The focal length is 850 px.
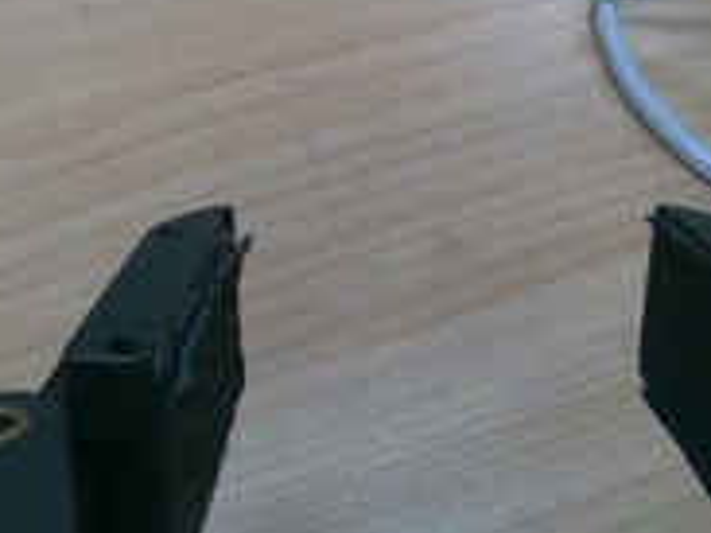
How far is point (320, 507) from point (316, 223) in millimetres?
59

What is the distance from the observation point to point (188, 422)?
7.8cm

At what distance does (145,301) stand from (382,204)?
105 millimetres

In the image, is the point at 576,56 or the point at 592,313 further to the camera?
the point at 576,56

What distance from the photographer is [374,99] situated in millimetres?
195

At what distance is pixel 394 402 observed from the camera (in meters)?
0.157

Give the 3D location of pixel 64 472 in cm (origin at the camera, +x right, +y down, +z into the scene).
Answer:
(-2.1, 1.5, 6.1)

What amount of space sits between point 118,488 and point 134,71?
5.82 inches

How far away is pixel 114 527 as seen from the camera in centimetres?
7.4

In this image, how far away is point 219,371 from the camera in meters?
0.091

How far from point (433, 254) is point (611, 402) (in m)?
0.045

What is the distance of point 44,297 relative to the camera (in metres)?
0.169

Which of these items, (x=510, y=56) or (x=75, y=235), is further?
(x=510, y=56)

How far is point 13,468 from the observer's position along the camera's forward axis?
0.062 metres

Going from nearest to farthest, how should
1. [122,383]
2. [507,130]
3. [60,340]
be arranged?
[122,383]
[60,340]
[507,130]

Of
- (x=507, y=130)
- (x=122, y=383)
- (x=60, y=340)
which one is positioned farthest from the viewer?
(x=507, y=130)

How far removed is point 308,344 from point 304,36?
0.084 meters

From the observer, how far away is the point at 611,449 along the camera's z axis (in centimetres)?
15.1

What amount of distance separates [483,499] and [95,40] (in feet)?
0.467

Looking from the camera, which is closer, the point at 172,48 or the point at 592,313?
the point at 592,313

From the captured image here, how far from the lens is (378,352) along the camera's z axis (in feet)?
0.531

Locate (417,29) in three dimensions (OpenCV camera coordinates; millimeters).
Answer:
(15, -59, 208)

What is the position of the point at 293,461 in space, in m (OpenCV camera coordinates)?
(-0.011, 0.034, 0.151)
